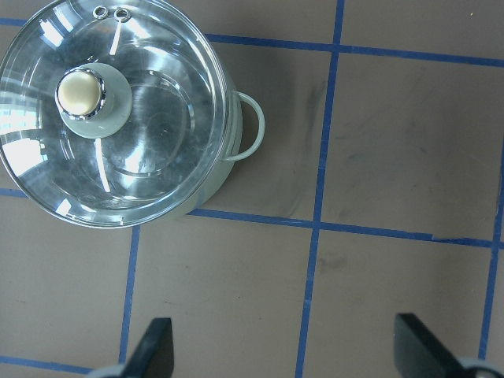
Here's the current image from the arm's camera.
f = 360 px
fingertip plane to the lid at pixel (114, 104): 7.0 inches
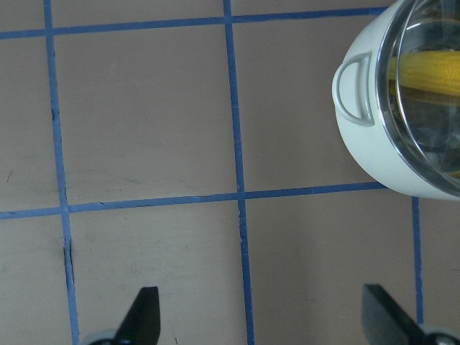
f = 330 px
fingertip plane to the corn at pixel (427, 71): 8.7 inches
